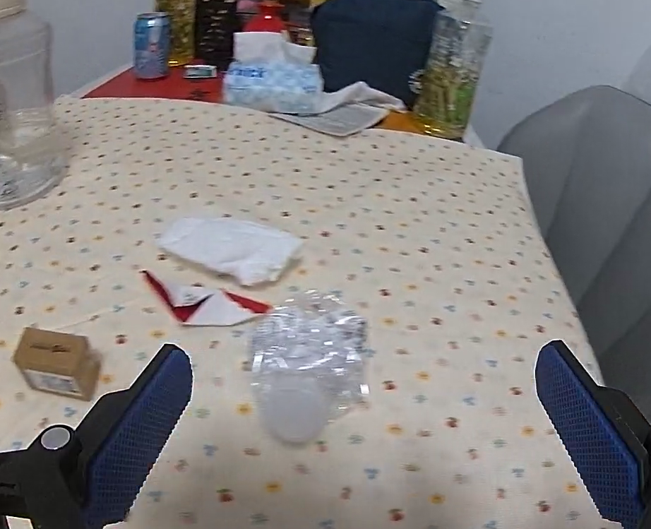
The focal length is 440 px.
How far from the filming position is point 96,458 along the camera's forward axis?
6.8 centimetres

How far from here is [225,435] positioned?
22.6 cm

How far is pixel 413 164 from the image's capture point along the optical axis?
0.520 meters

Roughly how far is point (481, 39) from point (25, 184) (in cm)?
59.5

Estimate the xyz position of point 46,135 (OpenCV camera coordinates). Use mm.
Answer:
(-279, -119, 350)

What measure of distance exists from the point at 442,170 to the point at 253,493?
16.93 inches

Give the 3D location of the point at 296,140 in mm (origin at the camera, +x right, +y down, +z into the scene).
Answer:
(-37, -154, 526)

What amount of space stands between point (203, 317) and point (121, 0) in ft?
3.277

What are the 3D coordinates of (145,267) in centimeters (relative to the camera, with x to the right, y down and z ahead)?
(-14.0, 0.4, 31.9)

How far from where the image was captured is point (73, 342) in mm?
218

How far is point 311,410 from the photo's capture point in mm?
239

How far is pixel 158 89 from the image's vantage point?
634 millimetres

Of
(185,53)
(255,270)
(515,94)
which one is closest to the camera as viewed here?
(255,270)

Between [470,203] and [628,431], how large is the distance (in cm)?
42.5

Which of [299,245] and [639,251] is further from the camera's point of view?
[639,251]

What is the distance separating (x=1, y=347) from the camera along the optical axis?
23.4 cm

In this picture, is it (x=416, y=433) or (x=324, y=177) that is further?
(x=324, y=177)

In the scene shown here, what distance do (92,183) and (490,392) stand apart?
0.407 meters

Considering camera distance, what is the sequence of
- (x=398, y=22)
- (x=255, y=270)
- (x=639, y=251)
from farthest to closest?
(x=398, y=22), (x=639, y=251), (x=255, y=270)

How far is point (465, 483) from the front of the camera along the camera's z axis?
8.53 inches

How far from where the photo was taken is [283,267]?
315mm

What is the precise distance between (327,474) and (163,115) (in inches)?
19.66

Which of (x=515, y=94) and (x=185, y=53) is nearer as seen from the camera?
(x=185, y=53)
